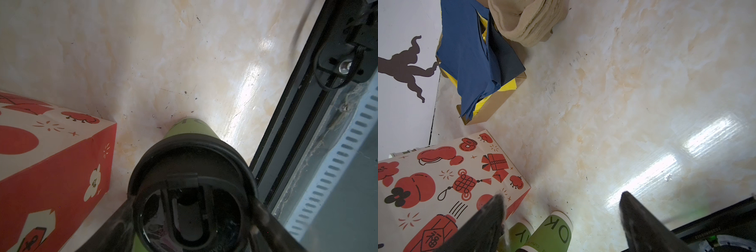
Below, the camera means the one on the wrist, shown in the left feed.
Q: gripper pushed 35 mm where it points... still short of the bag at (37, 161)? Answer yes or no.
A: no
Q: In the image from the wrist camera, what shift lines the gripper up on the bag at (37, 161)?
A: left by 103 mm; up by 22 mm
